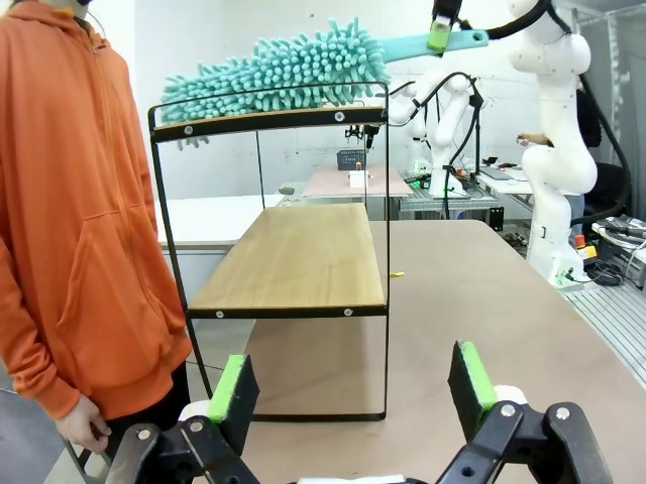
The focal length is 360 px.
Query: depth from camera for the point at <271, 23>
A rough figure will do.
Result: ~303 centimetres.
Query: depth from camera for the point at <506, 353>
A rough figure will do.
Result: ~49 centimetres.
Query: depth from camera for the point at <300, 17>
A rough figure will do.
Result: ~300 centimetres.
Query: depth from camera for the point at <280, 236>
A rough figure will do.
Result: ~54 centimetres.
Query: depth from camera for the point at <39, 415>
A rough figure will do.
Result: ~123 centimetres.
